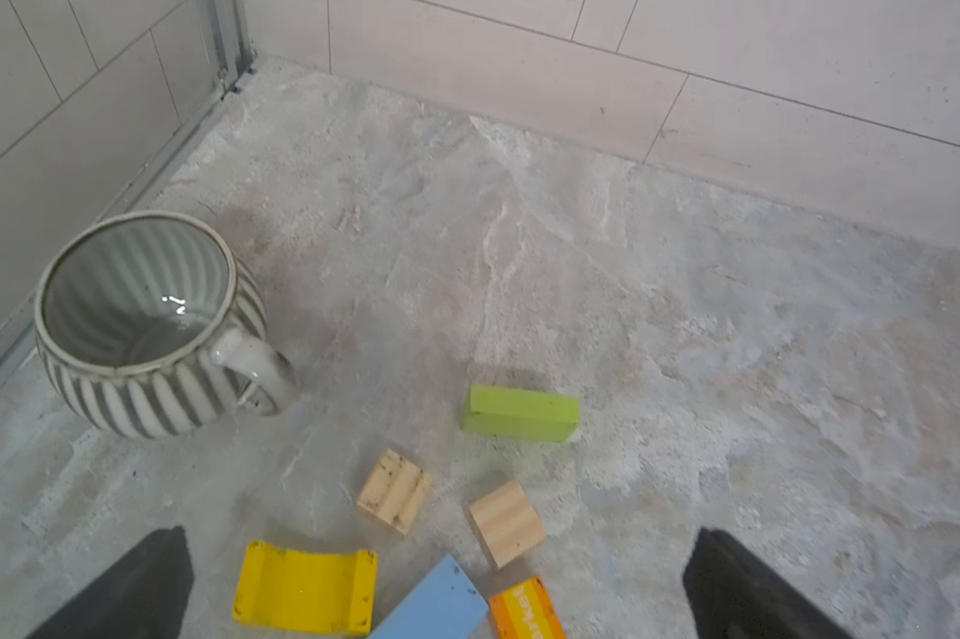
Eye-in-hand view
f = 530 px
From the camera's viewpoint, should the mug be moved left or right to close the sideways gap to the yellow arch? Right
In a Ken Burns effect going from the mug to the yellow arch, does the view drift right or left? Right
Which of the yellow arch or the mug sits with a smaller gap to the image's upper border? The mug
